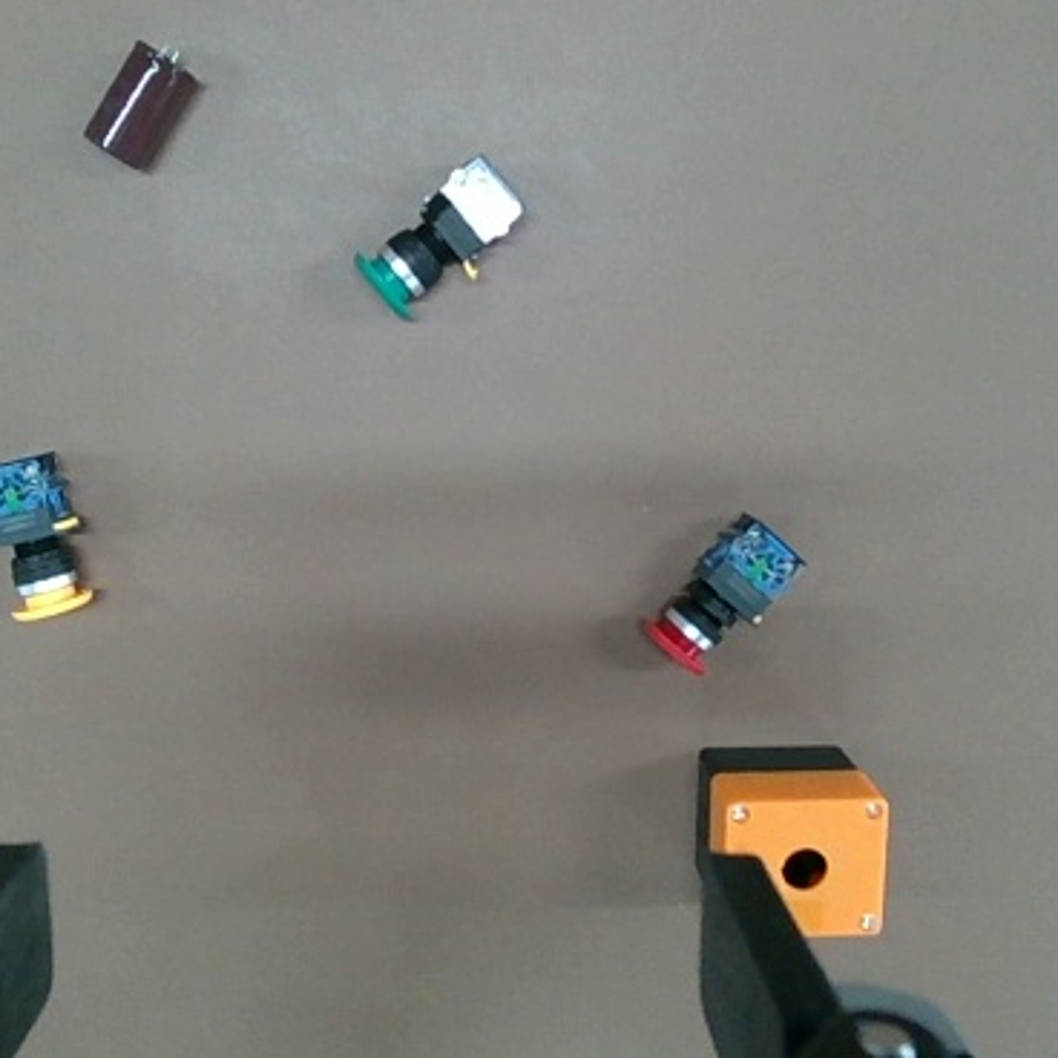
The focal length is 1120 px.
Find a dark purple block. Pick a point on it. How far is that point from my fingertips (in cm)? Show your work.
Where the fingertips would meet: pixel (385, 875), depth ~ 16.4 cm
Dark purple block: pixel (142, 107), depth ~ 50.5 cm
Forward = object depth - fingertip depth = 50.5 - 16.4 = 34.1 cm
Right of the fingertips ~ -13.3 cm
Down from the fingertips ~ -22.5 cm
Distance = sqrt(forward**2 + right**2 + down**2) = sqrt(34.1**2 + (-13.3)**2 + (-22.5)**2) = 43.0 cm
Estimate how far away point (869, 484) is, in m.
0.557
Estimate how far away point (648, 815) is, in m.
0.587
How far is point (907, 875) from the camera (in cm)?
59.1
